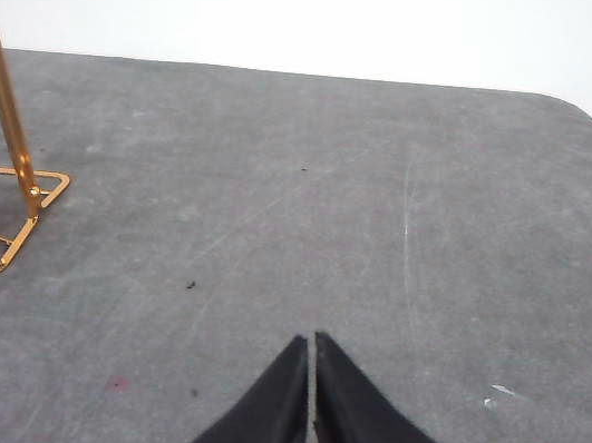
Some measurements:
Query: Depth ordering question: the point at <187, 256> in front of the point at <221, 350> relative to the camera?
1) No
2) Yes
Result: 1
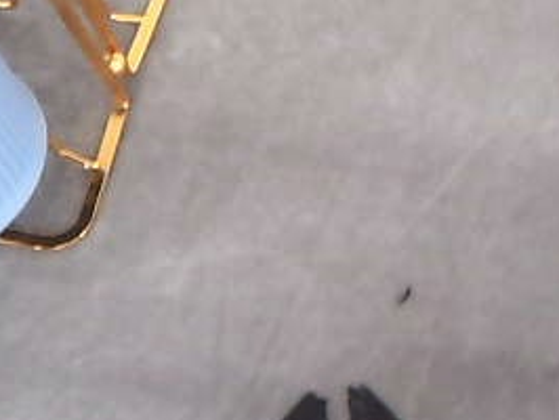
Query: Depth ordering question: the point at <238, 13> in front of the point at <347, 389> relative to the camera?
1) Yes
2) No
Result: 2
